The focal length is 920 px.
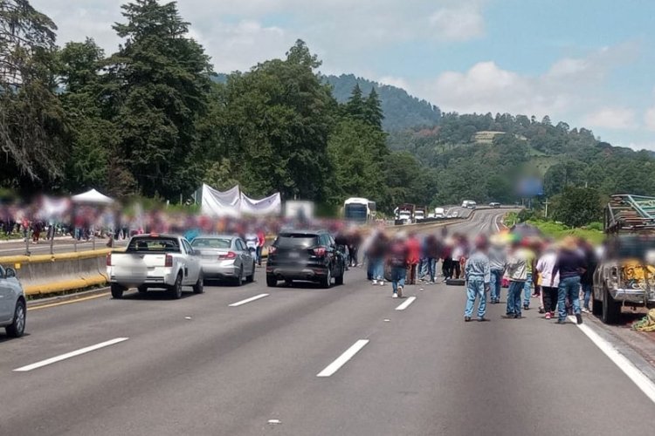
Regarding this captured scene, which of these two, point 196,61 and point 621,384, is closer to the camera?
point 621,384

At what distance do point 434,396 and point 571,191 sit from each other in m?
52.4

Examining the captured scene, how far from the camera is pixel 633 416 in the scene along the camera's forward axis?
9.54 metres

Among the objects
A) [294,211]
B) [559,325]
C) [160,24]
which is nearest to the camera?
[559,325]

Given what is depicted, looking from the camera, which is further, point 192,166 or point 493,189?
point 192,166

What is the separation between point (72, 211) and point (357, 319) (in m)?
27.0

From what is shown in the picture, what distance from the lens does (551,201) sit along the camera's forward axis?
65688 mm

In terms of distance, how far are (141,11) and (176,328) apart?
193 ft

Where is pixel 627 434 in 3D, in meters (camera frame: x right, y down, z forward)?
(2.81, 2.03, 8.65)

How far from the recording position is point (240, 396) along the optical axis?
1029 cm

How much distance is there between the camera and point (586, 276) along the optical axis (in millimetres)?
22281

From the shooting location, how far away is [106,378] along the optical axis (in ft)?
37.3

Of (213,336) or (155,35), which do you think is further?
(155,35)

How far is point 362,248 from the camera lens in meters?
43.7

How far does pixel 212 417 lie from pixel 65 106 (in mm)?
59249

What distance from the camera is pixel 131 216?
133 ft

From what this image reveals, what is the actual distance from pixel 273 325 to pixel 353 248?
24.0 meters

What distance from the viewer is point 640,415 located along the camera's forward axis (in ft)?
31.4

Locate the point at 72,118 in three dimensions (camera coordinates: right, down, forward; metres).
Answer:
(-15.98, -6.28, 57.94)

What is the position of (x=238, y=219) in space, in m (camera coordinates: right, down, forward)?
(-3.78, 0.06, 39.41)

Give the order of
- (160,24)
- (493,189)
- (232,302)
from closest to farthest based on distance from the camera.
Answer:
(232,302) < (493,189) < (160,24)

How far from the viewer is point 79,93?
7931cm

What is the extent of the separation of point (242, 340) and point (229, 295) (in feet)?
31.0
